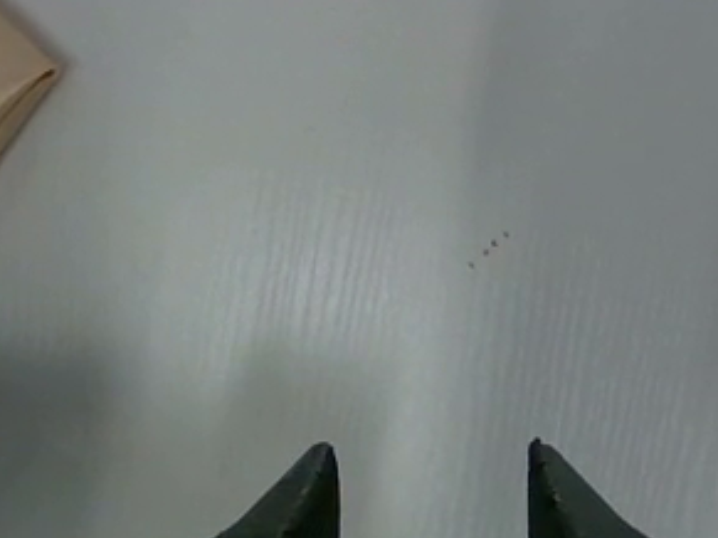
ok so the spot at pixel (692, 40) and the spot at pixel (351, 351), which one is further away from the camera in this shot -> The spot at pixel (351, 351).
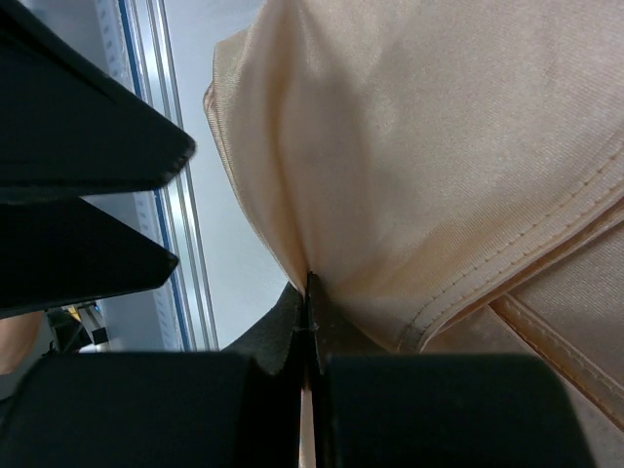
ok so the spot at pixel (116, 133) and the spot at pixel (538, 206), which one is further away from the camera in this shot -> The spot at pixel (538, 206).
